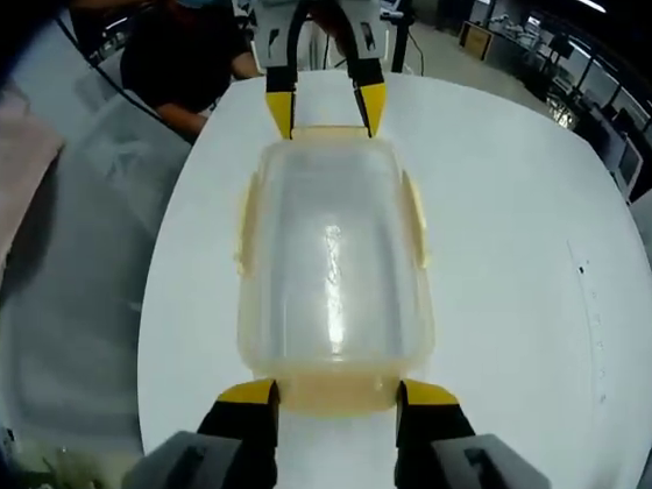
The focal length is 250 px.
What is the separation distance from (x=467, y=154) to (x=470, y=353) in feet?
0.93

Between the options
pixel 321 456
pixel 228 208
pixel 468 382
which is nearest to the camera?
pixel 321 456

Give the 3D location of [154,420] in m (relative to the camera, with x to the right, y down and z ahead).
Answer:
(-0.174, 0.169, 0.149)

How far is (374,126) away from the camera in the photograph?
0.18m

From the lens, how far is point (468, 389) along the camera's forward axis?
0.543 feet

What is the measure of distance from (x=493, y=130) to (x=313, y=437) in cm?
54.0

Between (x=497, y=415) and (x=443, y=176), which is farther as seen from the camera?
(x=443, y=176)

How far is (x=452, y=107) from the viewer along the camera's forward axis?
0.38 meters

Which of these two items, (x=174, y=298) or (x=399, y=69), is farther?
(x=399, y=69)

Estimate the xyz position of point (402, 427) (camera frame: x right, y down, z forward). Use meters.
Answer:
(0.028, 0.067, 0.068)

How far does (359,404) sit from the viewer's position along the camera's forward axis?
3.95 inches

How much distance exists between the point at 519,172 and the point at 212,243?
18.03 inches

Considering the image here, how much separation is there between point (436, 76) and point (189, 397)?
3066 millimetres

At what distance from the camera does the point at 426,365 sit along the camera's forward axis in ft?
0.59

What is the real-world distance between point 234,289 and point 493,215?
1.008 feet

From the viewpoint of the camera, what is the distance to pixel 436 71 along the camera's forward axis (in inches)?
81.51

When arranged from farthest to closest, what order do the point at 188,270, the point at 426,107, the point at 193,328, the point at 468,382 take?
the point at 426,107
the point at 188,270
the point at 193,328
the point at 468,382

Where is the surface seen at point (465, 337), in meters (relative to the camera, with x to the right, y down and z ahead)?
(0.129, 0.084, 0.189)

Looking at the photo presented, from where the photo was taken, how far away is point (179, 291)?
0.707 ft

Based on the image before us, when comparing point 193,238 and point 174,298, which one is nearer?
point 174,298

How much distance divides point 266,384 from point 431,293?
0.17m

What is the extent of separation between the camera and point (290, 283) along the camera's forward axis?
0.18m

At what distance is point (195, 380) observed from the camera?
0.573 feet
